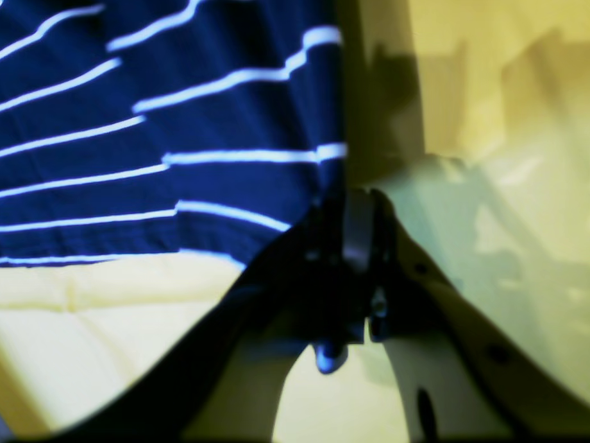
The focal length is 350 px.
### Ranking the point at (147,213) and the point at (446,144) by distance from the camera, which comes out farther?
the point at (147,213)

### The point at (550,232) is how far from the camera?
0.139 m

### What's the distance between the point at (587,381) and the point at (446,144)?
0.145 m

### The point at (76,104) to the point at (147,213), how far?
0.066 m

